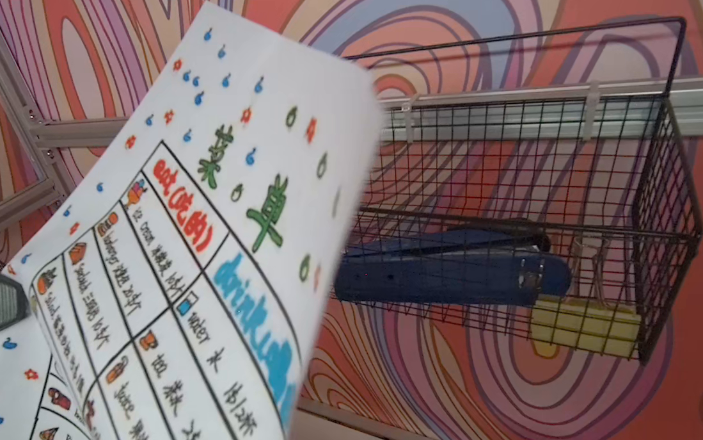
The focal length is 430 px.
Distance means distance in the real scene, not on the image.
- How much is the distance from the spot at column 547, row 44 to the spot at column 518, row 428?
- Looks like 17.5 inches.
- Which is farther away in this picture, the spot at column 547, row 44 or the spot at column 639, row 401?
- The spot at column 639, row 401, it's more distant.
- Work out which of the spot at column 396, row 396 and the spot at column 262, row 214 is closer to the camera.
- The spot at column 262, row 214 sits closer.
- Find out if the spot at column 518, row 428 is farther than 10 inches from the camera
True or false?
- true
- The spot at column 247, row 202 — depth?
- It's roughly 5.8 inches from the lens.
- Tell me how far into the scene the spot at column 156, row 257 sits, measured from the camera.
- Around 6.5 inches.
